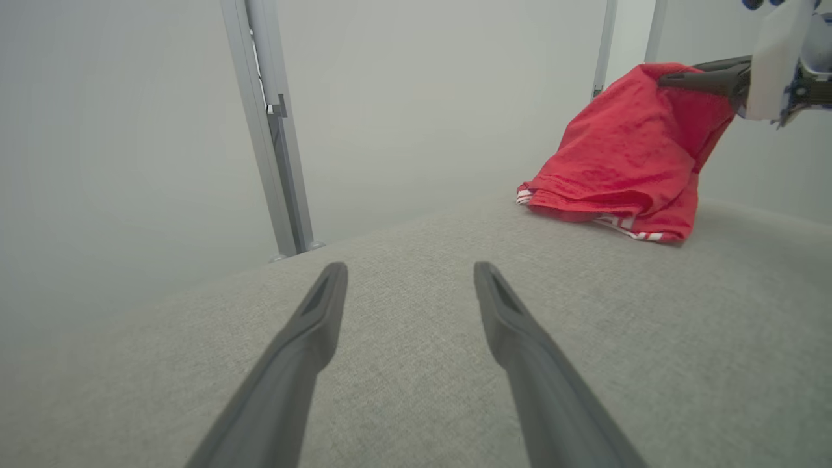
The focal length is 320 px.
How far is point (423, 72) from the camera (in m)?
0.60
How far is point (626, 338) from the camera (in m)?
0.17
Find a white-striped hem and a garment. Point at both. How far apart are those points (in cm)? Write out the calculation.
White-striped hem: at (624, 229), depth ≈ 29.8 cm
Garment: at (618, 156), depth ≈ 31.3 cm
Offset in the image plane ≈ 7.3 cm
Depth offset = 31.3 - 29.8 = 1.5 cm
Distance = √(offset in the image plane² + depth offset²) = √(7.3² + 1.5²) = 7.5 cm
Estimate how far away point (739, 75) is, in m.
0.24
